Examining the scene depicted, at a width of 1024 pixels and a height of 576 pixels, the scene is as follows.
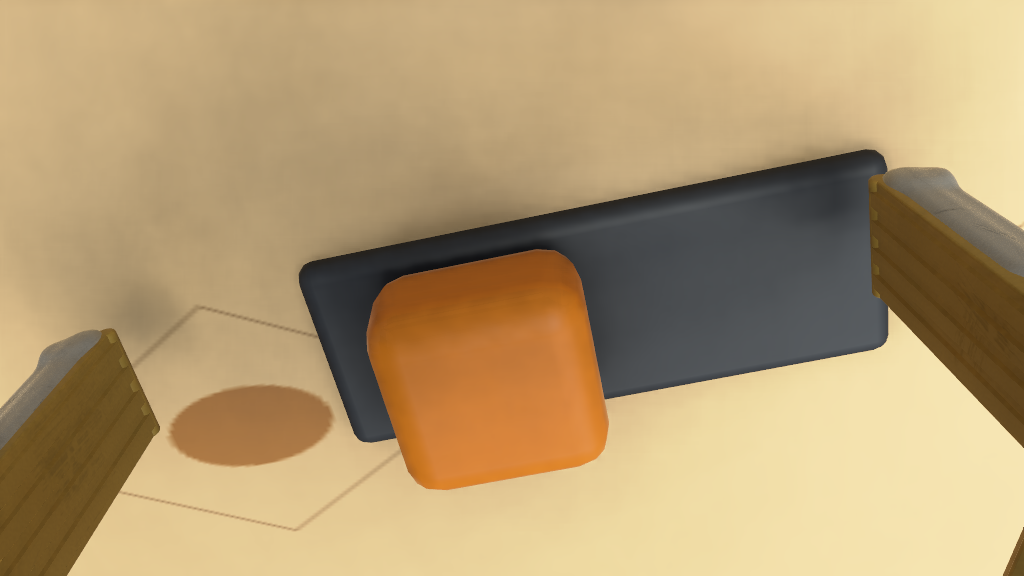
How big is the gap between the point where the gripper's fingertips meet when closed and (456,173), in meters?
0.03

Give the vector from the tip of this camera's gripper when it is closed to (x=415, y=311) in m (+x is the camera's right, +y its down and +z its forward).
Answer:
(-0.015, 0.001, 0.000)

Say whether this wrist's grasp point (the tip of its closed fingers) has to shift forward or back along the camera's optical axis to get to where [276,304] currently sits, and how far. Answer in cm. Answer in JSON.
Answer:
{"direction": "forward", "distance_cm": 3.0}

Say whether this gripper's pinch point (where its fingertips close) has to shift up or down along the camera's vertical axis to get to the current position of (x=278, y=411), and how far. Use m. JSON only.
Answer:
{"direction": "down", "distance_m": 0.026}

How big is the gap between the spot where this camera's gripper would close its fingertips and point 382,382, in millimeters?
27

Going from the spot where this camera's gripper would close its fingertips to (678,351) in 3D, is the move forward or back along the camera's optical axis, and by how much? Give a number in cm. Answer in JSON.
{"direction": "forward", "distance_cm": 3.2}

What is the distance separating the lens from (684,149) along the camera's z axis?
0.19 m

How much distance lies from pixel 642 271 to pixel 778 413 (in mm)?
57

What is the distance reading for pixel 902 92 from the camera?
18.2 cm

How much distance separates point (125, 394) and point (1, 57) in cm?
7.1

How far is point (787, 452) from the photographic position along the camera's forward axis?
22.6cm

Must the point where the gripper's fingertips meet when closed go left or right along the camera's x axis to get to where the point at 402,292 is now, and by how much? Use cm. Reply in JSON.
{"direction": "left", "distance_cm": 1.9}

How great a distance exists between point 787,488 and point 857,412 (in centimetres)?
2.8

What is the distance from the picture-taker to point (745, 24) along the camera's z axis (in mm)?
175

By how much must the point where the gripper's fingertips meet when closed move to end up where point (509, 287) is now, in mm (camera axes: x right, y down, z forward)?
(3, -4, 0)

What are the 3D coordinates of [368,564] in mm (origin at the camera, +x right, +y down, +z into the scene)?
(-39, 75, 241)

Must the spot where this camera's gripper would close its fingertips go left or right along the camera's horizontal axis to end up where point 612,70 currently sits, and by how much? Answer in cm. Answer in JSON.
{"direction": "right", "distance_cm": 2.4}

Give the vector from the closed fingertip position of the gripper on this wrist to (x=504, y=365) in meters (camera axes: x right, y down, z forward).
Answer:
(0.002, 0.011, 0.000)

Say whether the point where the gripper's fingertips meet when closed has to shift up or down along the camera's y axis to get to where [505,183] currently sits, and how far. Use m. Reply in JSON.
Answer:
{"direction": "up", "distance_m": 0.026}

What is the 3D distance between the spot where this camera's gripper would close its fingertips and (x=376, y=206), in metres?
0.04
